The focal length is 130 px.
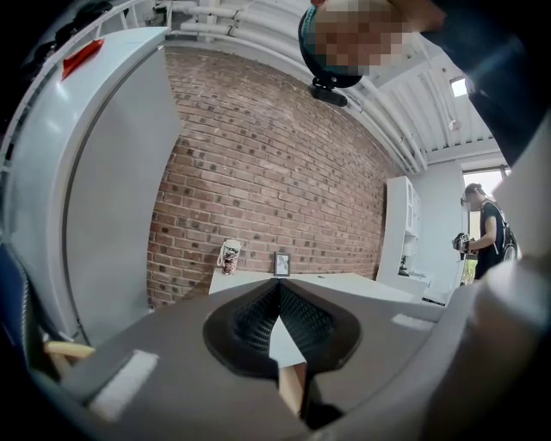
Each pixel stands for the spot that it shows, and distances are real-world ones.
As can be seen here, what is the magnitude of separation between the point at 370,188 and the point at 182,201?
167.3 cm

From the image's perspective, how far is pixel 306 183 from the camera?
2.967 feet

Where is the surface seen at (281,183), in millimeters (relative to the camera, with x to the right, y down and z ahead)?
(30, -219, 828)

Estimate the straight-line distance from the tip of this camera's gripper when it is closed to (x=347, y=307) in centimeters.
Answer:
6.0

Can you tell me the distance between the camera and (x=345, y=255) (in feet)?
3.518

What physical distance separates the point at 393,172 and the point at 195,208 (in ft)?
8.064

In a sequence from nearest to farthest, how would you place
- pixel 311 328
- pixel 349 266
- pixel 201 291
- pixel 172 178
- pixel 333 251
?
1. pixel 311 328
2. pixel 172 178
3. pixel 201 291
4. pixel 333 251
5. pixel 349 266

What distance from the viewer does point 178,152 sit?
590 mm

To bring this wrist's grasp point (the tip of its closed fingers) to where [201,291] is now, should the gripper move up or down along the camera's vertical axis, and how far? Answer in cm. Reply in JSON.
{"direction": "down", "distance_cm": 37.8}

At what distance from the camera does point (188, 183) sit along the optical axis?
0.620 m

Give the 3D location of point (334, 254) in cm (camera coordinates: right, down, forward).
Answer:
(48.3, 30.7, 101.5)

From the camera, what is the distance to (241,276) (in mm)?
646

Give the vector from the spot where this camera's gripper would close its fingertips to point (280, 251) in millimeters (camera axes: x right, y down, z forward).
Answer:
(16, 163, 719)

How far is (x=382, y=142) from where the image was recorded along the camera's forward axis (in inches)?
56.31

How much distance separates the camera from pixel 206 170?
656 mm

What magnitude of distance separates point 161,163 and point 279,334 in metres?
0.819

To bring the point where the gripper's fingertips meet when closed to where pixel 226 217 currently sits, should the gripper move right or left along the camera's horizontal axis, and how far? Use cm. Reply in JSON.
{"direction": "left", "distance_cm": 28.6}

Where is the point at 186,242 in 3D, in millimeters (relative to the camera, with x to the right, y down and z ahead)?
(-488, 134, 621)

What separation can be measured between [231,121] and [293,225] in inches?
31.01

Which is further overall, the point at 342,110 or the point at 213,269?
the point at 342,110

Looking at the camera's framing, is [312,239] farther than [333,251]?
No

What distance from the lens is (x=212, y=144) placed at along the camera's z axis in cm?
66.0

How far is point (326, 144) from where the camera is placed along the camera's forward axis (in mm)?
986

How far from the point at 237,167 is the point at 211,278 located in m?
0.665

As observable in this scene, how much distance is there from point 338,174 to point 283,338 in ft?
3.780

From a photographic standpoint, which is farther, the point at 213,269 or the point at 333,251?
the point at 333,251

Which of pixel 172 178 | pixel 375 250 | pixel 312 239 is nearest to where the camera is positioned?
pixel 172 178
